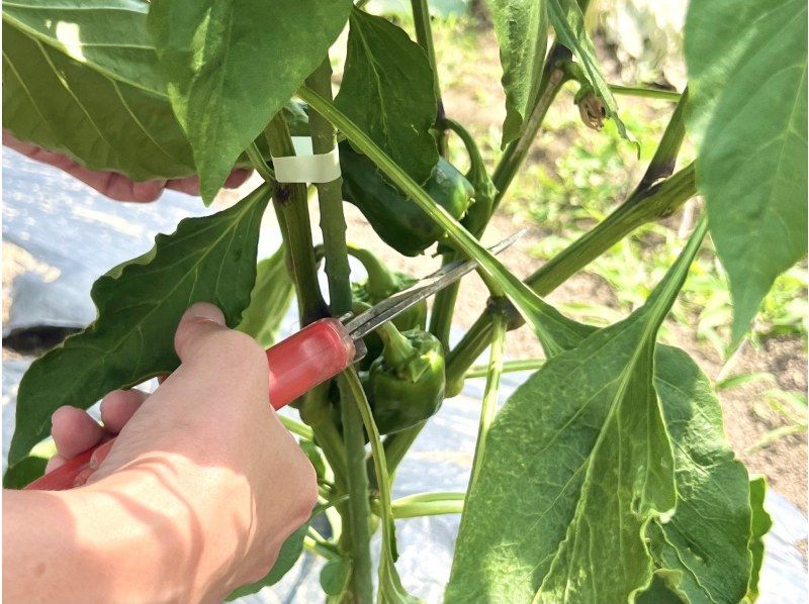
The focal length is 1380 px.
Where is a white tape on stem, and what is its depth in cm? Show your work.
Pixel: (306, 164)
Edge pixels: (272, 164), (339, 164)
Size in the image = 339 − 272 = 67 px
Physical size ≈ 2.2 cm
Distance = focal length × physical size / size in the image = 1380 × 2.2 / 67 = 45.3 cm
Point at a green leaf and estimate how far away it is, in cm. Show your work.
Pixel: (144, 316)
Edge pixels: (8, 454), (269, 195)
Size in the image = √((269 − 8)² + (454 − 195)²) = 368 px
Physical size ≈ 13.0 cm
Distance = focal length × physical size / size in the image = 1380 × 13.0 / 368 = 48.8 cm
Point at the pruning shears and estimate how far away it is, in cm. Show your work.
Pixel: (300, 361)
Edge pixels: (29, 486), (523, 231)
Size in the image = √((523 − 29)² + (486 − 231)²) = 556 px
Physical size ≈ 18.9 cm
Distance = focal length × physical size / size in the image = 1380 × 18.9 / 556 = 46.9 cm
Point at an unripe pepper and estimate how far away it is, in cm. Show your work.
Pixel: (397, 205)
Edge pixels: (343, 184), (460, 218)
Size in the image = √((460 − 343)² + (218 − 184)²) = 122 px
Physical size ≈ 4.4 cm
Distance = focal length × physical size / size in the image = 1380 × 4.4 / 122 = 49.8 cm
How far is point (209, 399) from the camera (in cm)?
41.9
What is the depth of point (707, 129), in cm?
32.5
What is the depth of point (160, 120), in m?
0.494
